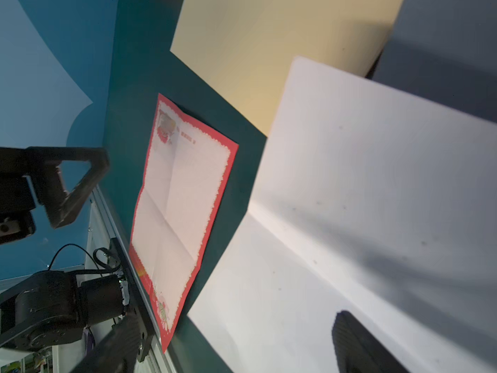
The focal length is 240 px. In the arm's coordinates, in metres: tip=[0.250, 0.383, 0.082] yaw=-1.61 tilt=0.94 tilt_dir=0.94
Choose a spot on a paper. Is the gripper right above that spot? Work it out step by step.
Paper: at (191, 154)
Going straight down, the gripper lands at: (318, 287)
Error right in the picture ~ -0.133 m
Error up in the picture ~ 0.090 m
Picture right, in the arm's axes = (cos(yaw), sin(yaw)) = (cos(-1.61), sin(-1.61)) = (-0.039, -0.999)
Picture up, in the arm's axes = (-sin(yaw), cos(yaw)) = (0.999, -0.039)
Move = error right * picture right + error up * picture up = -0.133 * (-0.039, -0.999) + 0.090 * (0.999, -0.039) = (0.095, 0.129) m
Goal = tip + move = (0.250, 0.383) + (0.095, 0.129) = (0.345, 0.512) m
Length of the move = sqrt(0.095**2 + 0.129**2) = 0.160 m
Lined up (within 0.02 m)? 0.160 >= 0.02, so no
